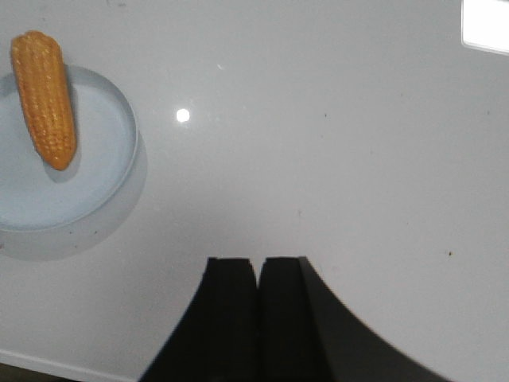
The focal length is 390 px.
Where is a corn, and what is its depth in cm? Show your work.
Position in the image: (44, 97)
Opposite edges: (30, 30), (62, 170)
Apparent size = sqrt((62 - 30)^2 + (170 - 30)^2) = 144 px
True size ≈ 14.0 cm
Depth = focal length * true size / apparent size = 390 * 14.0 / 144 = 37.9 cm
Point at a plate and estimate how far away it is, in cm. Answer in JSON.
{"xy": [95, 164], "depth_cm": 40.5}
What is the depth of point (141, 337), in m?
0.346
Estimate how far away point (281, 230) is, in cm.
38.7
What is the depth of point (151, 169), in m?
0.407
